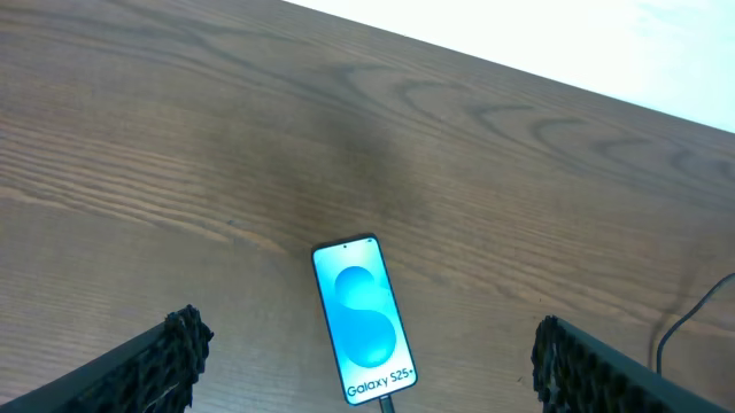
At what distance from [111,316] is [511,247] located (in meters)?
0.432

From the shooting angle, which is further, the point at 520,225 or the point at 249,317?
the point at 520,225

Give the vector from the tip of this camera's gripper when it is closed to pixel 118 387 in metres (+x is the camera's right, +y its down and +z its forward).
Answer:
(-0.047, 0.001, -0.025)

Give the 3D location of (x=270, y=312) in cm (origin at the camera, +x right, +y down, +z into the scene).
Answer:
(-10.0, 10.6, 37.3)

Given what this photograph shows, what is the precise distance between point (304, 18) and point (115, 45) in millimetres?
238

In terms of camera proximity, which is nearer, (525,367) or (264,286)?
(264,286)

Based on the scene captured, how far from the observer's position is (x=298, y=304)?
38.2 cm

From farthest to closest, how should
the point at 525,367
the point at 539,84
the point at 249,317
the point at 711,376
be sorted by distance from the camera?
the point at 539,84, the point at 711,376, the point at 525,367, the point at 249,317

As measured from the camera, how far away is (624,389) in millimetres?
69

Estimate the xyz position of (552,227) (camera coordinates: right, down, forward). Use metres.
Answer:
(0.235, 0.027, 0.480)

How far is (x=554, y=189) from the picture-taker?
502mm

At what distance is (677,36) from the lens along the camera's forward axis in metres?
0.479

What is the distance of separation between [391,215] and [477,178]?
0.427 ft

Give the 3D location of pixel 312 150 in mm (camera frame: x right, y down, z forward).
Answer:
(-69, -67, 448)

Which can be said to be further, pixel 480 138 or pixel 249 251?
pixel 480 138

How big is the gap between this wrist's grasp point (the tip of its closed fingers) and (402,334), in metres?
0.306

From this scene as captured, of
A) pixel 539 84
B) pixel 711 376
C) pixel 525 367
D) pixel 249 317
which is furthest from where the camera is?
pixel 539 84

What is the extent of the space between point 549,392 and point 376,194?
14.07 inches

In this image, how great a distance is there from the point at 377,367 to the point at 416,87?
14.17 inches

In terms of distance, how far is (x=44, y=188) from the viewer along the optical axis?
37.1 cm

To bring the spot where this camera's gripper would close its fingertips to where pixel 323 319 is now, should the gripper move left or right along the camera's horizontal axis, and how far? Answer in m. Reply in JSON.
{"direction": "left", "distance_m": 0.047}

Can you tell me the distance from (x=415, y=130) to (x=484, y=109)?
115 millimetres

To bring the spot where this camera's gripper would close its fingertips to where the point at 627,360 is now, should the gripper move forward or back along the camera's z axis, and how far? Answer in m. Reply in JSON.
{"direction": "back", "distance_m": 0.023}

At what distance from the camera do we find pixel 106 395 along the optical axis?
0.067 m

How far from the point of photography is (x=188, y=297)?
0.363 meters

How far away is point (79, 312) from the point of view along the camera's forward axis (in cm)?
33.9

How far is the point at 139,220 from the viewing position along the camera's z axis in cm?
37.9
